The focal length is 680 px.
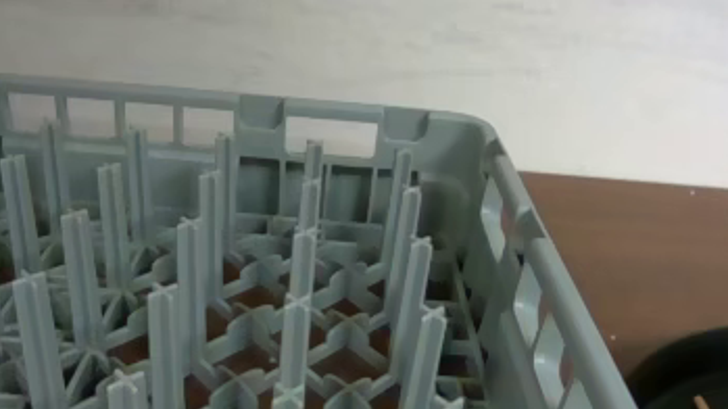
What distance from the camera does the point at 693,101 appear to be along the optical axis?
62.3cm

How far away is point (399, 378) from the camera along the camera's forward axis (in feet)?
1.148

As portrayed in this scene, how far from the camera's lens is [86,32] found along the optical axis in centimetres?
57.9

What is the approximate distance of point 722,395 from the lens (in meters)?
0.382

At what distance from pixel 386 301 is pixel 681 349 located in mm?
168

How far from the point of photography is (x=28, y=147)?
1.505 ft

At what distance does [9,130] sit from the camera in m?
0.456

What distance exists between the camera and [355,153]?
487 millimetres

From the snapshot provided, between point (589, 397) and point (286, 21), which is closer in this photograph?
point (589, 397)

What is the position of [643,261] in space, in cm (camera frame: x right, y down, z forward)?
(20.8, 4.3, 51.7)

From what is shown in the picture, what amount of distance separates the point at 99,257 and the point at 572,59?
0.426m

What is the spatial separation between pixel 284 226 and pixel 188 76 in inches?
8.21

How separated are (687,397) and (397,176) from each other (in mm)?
205

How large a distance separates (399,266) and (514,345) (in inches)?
3.94

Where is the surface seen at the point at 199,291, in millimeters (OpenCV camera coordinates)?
(-85, 44, 342)

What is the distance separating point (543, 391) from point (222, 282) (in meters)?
0.202

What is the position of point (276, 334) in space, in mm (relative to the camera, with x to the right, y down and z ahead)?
(-50, 73, 375)

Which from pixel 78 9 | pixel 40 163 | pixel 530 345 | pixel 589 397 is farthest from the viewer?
pixel 78 9

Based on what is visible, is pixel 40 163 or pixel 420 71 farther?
pixel 420 71

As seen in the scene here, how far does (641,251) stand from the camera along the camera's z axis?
21.00 inches

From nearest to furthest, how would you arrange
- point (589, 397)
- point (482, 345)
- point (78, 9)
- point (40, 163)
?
1. point (589, 397)
2. point (482, 345)
3. point (40, 163)
4. point (78, 9)

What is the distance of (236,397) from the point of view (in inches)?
12.65

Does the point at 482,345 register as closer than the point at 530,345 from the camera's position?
No
